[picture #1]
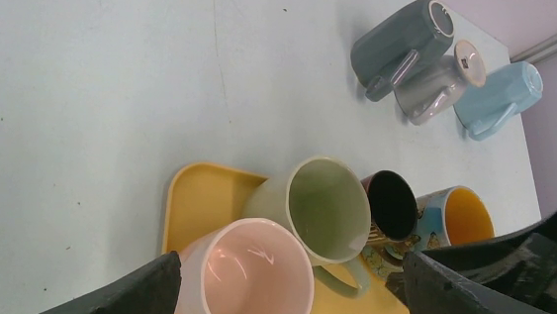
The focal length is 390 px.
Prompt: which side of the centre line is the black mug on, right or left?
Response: right

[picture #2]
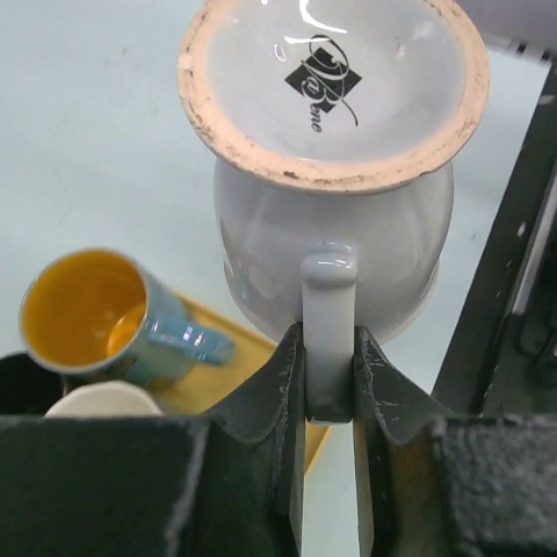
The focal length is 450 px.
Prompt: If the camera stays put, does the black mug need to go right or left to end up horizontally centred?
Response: right

